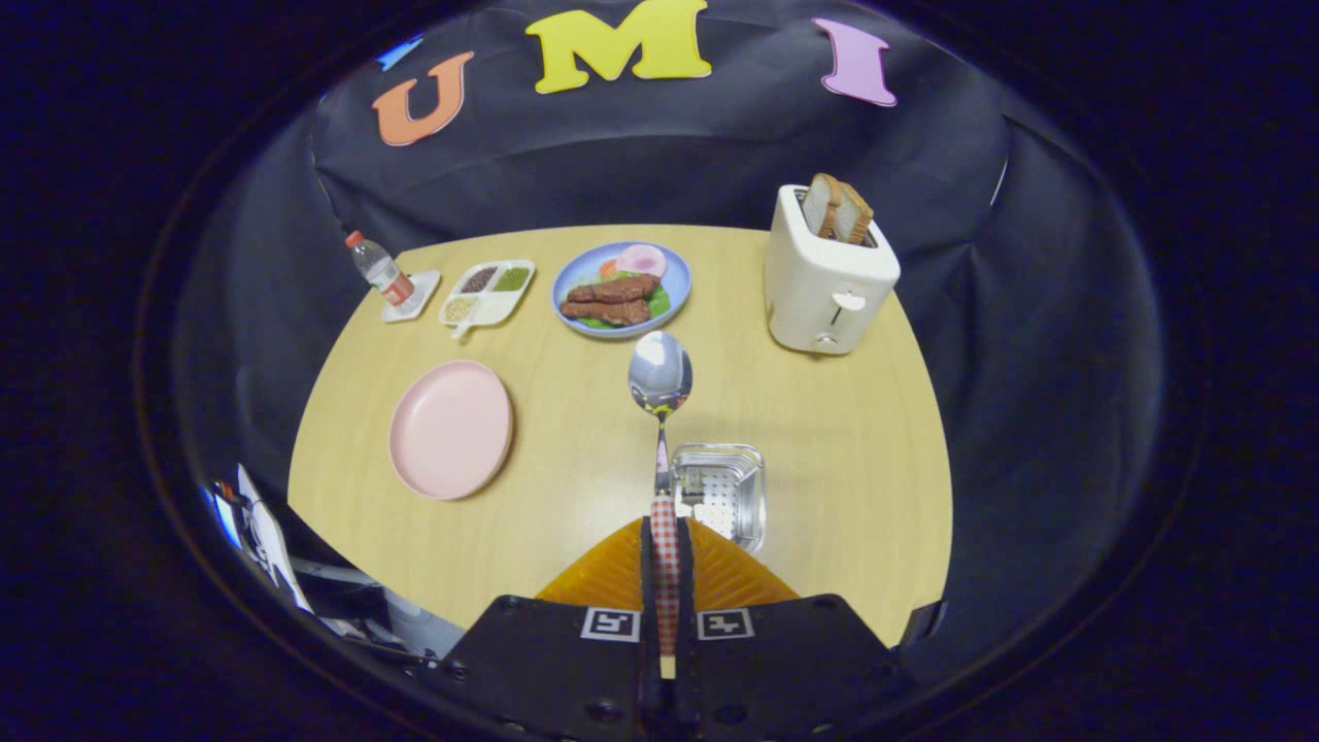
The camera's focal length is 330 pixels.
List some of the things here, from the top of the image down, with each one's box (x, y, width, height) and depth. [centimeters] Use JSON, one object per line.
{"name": "bread slice", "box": [802, 173, 41, 64], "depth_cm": 31.3}
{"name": "bread slice", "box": [833, 182, 41, 62], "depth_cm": 29.4}
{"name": "white toaster", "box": [765, 184, 135, 171], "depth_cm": 30.4}
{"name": "blue plate", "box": [550, 240, 141, 99], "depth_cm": 47.1}
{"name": "white divided sauce dish", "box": [439, 260, 96, 78], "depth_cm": 47.4}
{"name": "brown grilled meat", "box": [567, 274, 94, 29], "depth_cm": 43.4}
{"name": "brown grilled meat", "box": [560, 299, 90, 28], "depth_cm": 41.9}
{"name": "pink plate", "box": [388, 360, 124, 140], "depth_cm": 36.6}

